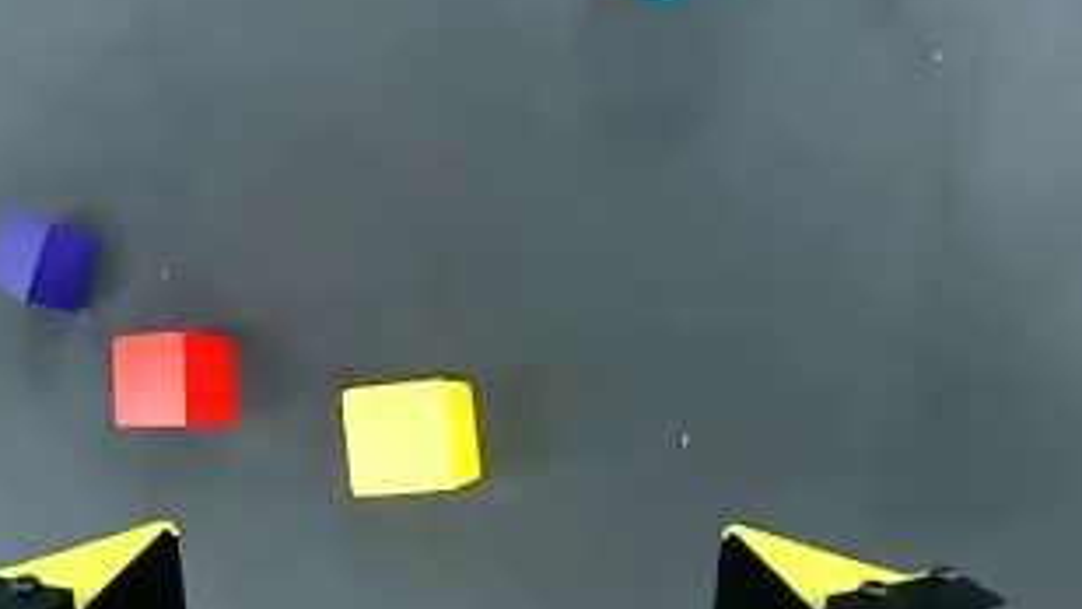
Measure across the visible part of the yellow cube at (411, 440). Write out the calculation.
True size ≈ 3.0 cm
Edges: (406, 383), (417, 495)
Size in pixels = √((417 − 406)² + (495 − 383)²) = 113 px
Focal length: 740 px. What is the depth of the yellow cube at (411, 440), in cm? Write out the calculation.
Depth = focal length × true size ÷ size in pixels = 740 × 3.0 ÷ 113 = 19.6 cm
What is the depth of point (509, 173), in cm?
23.0
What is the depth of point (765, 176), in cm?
20.7
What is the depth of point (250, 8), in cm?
26.9
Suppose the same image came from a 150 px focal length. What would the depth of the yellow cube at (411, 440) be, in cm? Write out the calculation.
Depth = focal length × true size ÷ size in pixels = 150 × 3.0 ÷ 113 = 4.0 cm
